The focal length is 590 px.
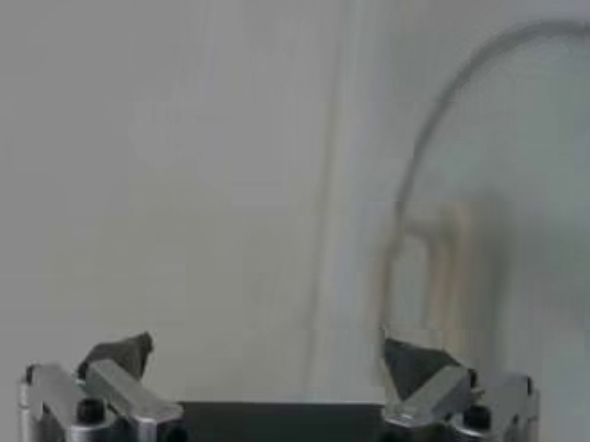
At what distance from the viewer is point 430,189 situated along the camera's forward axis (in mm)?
416

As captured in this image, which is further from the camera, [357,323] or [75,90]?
[75,90]

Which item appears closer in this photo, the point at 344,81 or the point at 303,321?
the point at 344,81

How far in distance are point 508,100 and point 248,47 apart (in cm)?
37.8

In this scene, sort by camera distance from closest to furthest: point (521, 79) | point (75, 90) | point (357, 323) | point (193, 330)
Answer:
point (521, 79)
point (357, 323)
point (75, 90)
point (193, 330)

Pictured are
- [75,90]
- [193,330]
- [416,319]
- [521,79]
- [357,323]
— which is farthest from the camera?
[193,330]

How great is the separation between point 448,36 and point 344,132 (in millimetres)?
215

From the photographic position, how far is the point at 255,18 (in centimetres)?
64.3

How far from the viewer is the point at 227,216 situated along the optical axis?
0.649 meters

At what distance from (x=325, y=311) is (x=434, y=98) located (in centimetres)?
29.8

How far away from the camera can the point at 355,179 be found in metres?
0.568

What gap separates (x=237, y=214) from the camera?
65.2cm

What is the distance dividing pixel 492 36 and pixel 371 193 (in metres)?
0.205

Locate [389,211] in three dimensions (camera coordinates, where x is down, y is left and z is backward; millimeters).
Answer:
(-8, -75, -486)

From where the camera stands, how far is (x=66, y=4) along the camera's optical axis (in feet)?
1.925

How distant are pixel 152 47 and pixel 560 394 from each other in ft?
1.665

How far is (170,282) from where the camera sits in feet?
2.093

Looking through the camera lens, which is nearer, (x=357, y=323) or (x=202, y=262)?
(x=357, y=323)

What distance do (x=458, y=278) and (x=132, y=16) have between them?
1.523ft

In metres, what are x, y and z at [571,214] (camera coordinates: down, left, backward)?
(-0.003, -0.126, -0.280)

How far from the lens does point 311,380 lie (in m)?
0.685

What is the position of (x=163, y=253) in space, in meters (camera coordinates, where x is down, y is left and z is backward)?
(0.036, 0.145, -0.634)

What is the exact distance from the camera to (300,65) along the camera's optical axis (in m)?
0.658
